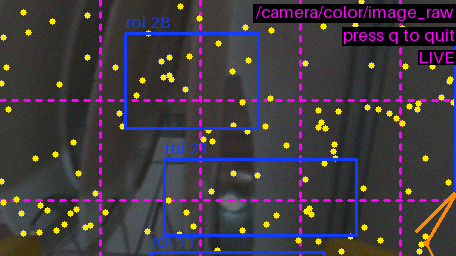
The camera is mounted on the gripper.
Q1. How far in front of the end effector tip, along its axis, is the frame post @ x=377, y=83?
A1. 318 mm

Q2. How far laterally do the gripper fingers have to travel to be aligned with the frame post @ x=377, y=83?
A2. 228 mm to the right

